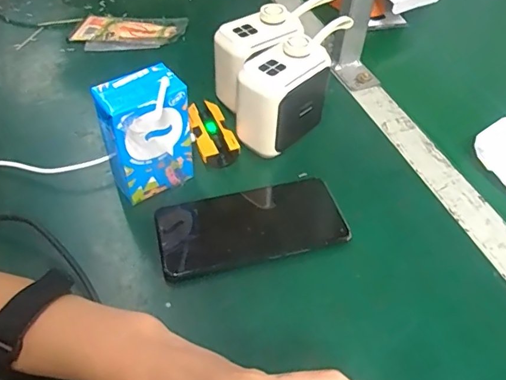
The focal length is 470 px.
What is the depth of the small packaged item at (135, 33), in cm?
62.7
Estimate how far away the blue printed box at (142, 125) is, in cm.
40.2
